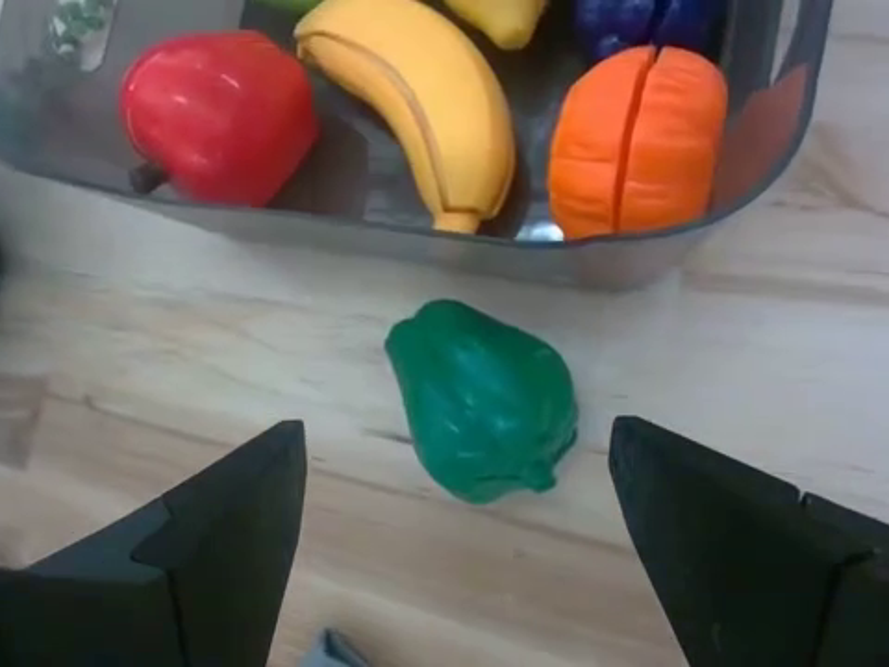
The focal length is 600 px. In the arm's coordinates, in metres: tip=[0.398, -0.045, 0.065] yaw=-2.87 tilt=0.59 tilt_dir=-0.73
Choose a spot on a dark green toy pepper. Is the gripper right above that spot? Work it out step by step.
Dark green toy pepper: pixel (484, 378)
Where the gripper would land: (497, 435)
Offset right in the picture ≈ -0.004 m
Offset up in the picture ≈ 0.013 m
Picture right, in the arm's axes = (cos(yaw), sin(yaw)) = (cos(-2.87), sin(-2.87)) = (-0.963, -0.268)
Picture up, in the arm's axes = (-sin(yaw), cos(yaw)) = (0.268, -0.963)
Move = offset right × picture right + offset up × picture up = -0.004 × (-0.963, -0.268) + 0.013 × (0.268, -0.963) = (0.007, -0.011) m
New position = tip + move = (0.398, -0.045) + (0.007, -0.011) = (0.405, -0.056) m
Length of the move = √(0.007² + (-0.011)²) = 0.013 m
Lined up (within 0.02 m)? 0.013 < 0.02, so yes
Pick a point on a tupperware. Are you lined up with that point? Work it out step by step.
Tupperware: pixel (26, 123)
Where the gripper would land: (497, 435)
Offset right in the picture ≈ -0.127 m
Offset up in the picture ≈ 0.085 m
Picture right, in the arm's axes = (cos(yaw), sin(yaw)) = (cos(-2.87), sin(-2.87)) = (-0.963, -0.268)
Picture up, in the arm's axes = (-sin(yaw), cos(yaw)) = (0.268, -0.963)
Move = offset right × picture right + offset up × picture up = -0.127 × (-0.963, -0.268) + 0.085 × (0.268, -0.963) = (0.145, -0.048) m
New position = tip + move = (0.398, -0.045) + (0.145, -0.048) = (0.543, -0.093) m
Length of the move = √(0.145² + (-0.048)²) = 0.153 m
Lined up (within 0.02 m)? 0.153 ≥ 0.02, so no
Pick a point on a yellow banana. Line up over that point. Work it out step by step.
Yellow banana: pixel (389, 49)
Where the gripper would land: (497, 435)
Offset right in the picture ≈ -0.032 m
Offset up in the picture ≈ 0.110 m
Picture right, in the arm's axes = (cos(yaw), sin(yaw)) = (cos(-2.87), sin(-2.87)) = (-0.963, -0.268)
Picture up, in the arm's axes = (-sin(yaw), cos(yaw)) = (0.268, -0.963)
Move = offset right × picture right + offset up × picture up = -0.032 × (-0.963, -0.268) + 0.110 × (0.268, -0.963) = (0.060, -0.097) m
New position = tip + move = (0.398, -0.045) + (0.060, -0.097) = (0.458, -0.142) m
Length of the move = √(0.060² + (-0.097)²) = 0.114 m
Lined up before the move (within 0.02 m)? 0.114 ≥ 0.02, so no
